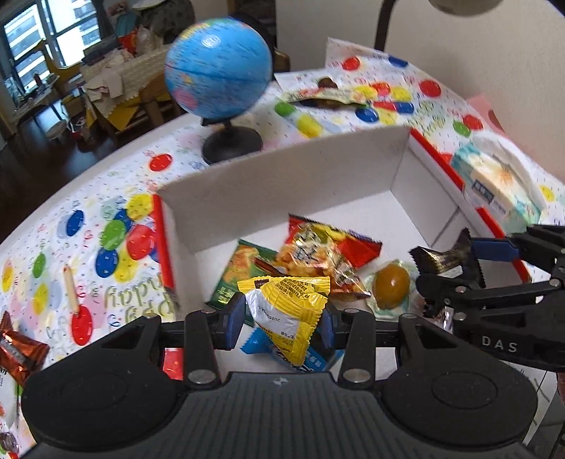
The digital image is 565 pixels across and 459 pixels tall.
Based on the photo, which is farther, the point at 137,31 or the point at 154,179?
the point at 137,31

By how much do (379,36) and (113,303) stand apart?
0.656 metres

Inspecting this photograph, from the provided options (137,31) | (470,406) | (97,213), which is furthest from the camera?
(137,31)

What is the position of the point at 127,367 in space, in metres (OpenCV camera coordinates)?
(-0.041, 0.036, 0.057)

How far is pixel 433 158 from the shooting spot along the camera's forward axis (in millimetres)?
237

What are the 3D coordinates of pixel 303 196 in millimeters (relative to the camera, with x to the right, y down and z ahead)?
(27, -43, 292)

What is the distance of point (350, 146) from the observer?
0.257 meters

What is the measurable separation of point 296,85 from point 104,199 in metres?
0.447

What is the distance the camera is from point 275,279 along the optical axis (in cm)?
15.3

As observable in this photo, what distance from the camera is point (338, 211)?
324mm

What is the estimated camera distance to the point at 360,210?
32.4 cm

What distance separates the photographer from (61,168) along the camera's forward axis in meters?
1.622

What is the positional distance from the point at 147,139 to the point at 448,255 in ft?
1.646

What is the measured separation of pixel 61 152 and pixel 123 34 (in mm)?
1648

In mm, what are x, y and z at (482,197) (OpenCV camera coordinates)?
(281, -52, 285)

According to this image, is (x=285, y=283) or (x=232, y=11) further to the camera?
(x=232, y=11)

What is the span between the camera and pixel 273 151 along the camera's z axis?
0.751 feet

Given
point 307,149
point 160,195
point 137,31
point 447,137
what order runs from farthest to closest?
point 137,31 → point 447,137 → point 307,149 → point 160,195

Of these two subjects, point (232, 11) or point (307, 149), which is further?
point (232, 11)

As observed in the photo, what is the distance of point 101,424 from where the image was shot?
0.035 metres

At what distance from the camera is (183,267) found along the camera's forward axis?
213 mm

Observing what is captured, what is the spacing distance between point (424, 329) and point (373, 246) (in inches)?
6.81

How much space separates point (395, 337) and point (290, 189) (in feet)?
0.677
